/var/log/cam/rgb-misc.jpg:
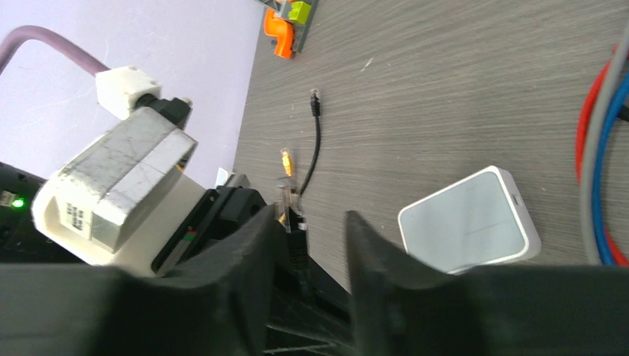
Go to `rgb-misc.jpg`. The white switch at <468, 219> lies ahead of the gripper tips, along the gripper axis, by 5.4 cm.
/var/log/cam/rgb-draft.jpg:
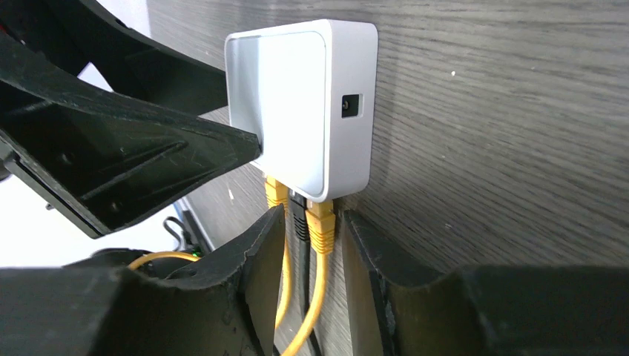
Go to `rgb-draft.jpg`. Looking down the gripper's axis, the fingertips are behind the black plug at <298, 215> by 1.3 cm.
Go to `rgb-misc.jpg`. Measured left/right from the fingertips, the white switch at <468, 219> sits 12.3 cm to the right.
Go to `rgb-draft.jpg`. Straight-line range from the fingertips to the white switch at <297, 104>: 5.2 cm.
